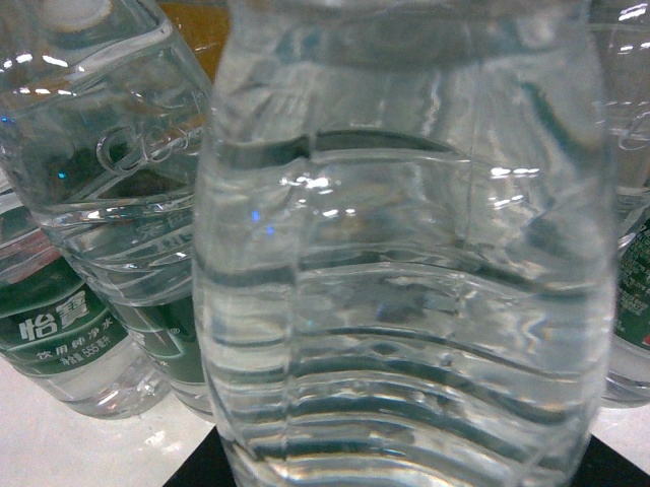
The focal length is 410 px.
Estimate, in the real 3D scene, the distance from the spot at pixel (9,338) to the spot at pixel (17,323). Give it in cm. A rough figure will do.
around 1 centimeter
Which of the spot at pixel (623,364) and the spot at pixel (38,457) is at the greater distance from the camera?
the spot at pixel (38,457)
What distance is the spot at pixel (15,171) from the camera at, in cm? A rough figure will do.
around 11 centimeters
In this photo, does the spot at pixel (17,323) lie less than 8 centimeters from the point the shot was taken from? (Y/N)
N
Let me know the depth of the spot at pixel (27,174). Give it in cm. A rough figure will do.
around 11 centimeters
Guess how far the spot at pixel (9,338) is from the lens. Give it in cm. A rough figure will do.
around 15 centimeters
Range to the spot at pixel (21,160), in cm? A rough figure will do.
around 11 centimeters
What's the straight distance from the spot at pixel (15,171) over to the spot at pixel (623,364), in cm? A rough figure will do.
around 23 centimeters
